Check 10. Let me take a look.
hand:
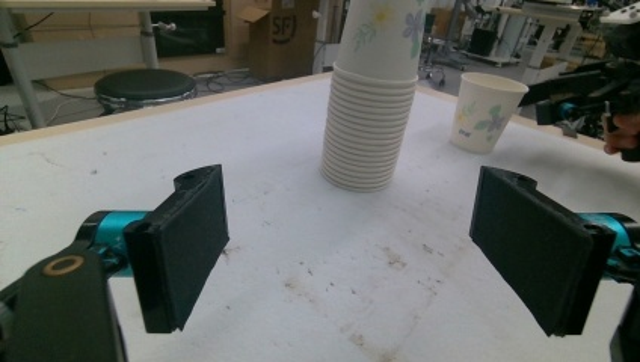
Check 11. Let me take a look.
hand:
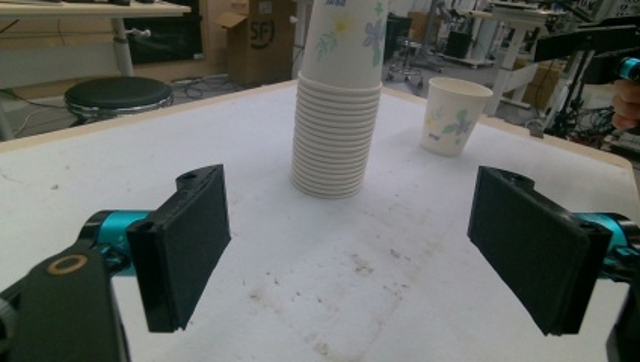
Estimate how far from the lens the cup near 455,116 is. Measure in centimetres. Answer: About 37.4 cm
